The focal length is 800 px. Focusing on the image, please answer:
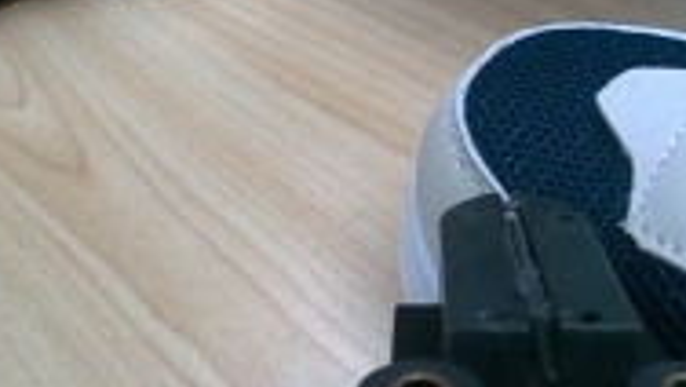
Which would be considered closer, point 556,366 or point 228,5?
point 556,366

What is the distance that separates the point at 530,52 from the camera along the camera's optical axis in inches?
5.83

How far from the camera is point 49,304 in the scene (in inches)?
6.87

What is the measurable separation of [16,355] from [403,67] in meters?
0.117

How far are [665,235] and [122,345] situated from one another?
110 mm

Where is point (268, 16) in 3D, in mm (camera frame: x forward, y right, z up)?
(246, -22, 53)

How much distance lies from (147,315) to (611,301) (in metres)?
0.113

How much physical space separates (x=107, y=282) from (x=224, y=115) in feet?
0.190

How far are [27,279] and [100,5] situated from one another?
116mm

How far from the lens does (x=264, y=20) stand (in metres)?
0.245

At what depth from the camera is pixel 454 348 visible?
0.247 ft

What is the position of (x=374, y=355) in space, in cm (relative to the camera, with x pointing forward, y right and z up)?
(15.0, 0.6, -3.1)

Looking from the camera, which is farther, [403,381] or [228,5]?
[228,5]

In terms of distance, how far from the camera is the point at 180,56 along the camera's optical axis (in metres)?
0.237

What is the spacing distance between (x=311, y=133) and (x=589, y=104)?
0.089 m

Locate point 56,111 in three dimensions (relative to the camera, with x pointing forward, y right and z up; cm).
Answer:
(22.6, -7.6, 2.2)

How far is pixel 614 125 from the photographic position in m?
0.118

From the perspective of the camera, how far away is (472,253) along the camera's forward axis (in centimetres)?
8.9

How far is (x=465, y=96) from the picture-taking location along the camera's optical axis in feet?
0.455

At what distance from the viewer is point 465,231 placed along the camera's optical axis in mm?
94
